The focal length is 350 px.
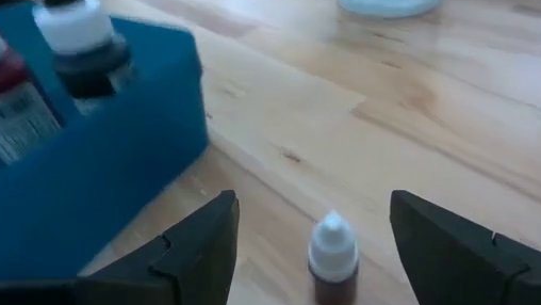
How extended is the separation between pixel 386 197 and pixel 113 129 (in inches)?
5.19

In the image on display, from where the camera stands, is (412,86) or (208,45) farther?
(208,45)

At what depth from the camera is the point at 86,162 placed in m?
0.145

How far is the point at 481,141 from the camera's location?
19.1 centimetres

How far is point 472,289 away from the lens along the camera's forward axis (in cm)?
6.8

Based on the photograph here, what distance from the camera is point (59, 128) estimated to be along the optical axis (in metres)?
0.179

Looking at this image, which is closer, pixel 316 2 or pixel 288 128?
pixel 288 128

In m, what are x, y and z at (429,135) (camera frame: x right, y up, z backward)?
(0.093, 0.010, -0.199)

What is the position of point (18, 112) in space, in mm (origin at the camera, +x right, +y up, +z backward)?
(-114, 18, -160)

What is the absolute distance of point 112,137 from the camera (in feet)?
0.496

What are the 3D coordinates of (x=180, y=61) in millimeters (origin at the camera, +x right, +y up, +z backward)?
(-43, 44, -168)

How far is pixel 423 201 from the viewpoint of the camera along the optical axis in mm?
95

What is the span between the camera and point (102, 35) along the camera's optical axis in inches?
5.82

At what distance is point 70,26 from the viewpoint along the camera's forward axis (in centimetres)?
13.9

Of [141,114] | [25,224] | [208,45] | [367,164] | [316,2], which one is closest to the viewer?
[25,224]

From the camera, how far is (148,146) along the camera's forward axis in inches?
6.78

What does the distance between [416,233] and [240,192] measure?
11.4 centimetres

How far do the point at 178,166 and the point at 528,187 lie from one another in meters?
0.182

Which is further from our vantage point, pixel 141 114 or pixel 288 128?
pixel 288 128

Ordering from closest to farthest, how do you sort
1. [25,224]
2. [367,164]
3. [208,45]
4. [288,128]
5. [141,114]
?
[25,224]
[141,114]
[367,164]
[288,128]
[208,45]

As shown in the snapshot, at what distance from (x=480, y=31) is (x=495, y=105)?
3.99 inches

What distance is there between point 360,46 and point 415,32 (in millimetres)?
51

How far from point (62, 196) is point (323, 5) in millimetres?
305
